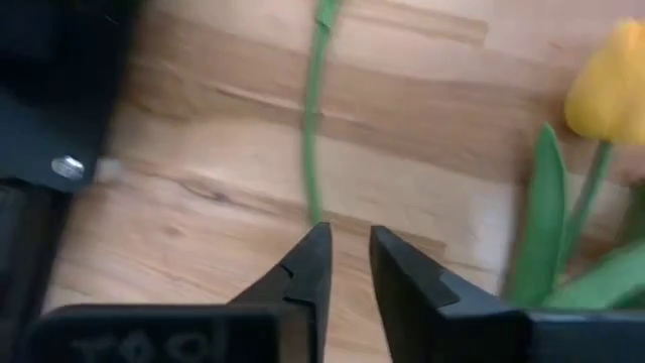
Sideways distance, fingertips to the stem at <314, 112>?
Left by 0.6 in.
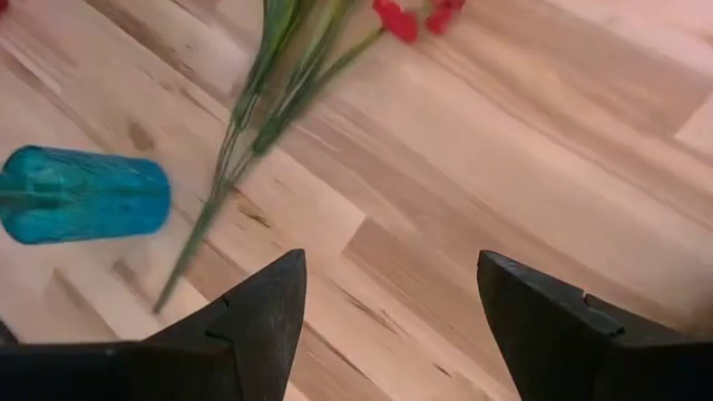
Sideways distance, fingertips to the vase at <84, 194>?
Left by 7.6 in.
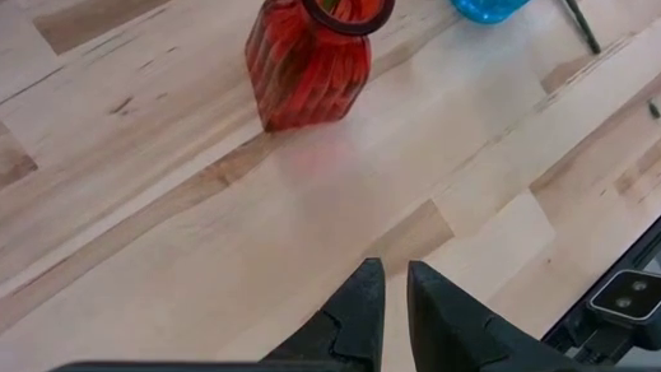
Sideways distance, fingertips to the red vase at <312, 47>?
Left by 1.2 in.
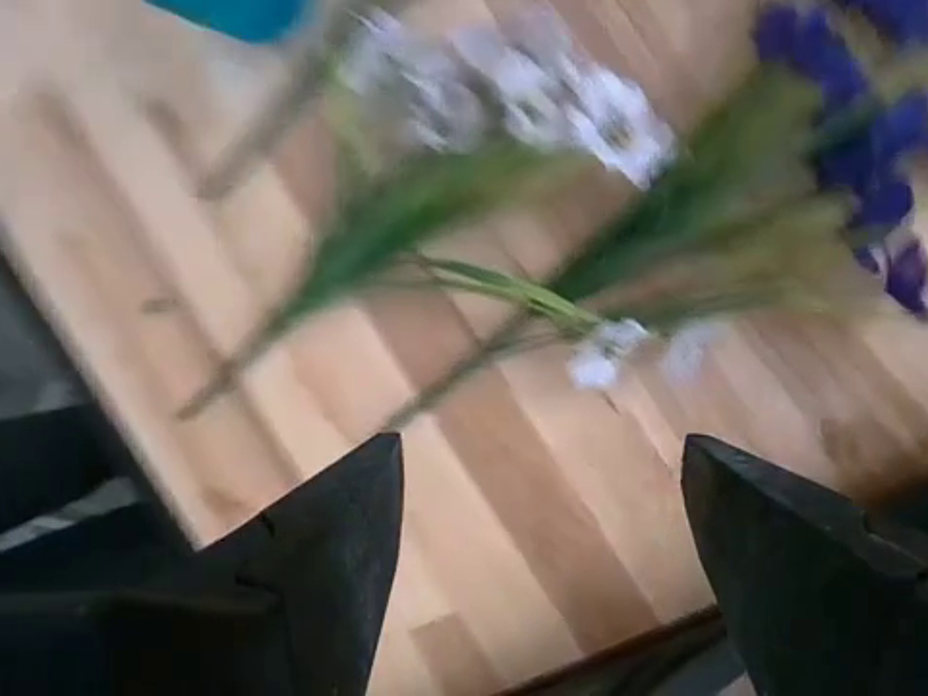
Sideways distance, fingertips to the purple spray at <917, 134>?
Right by 5.0 in.
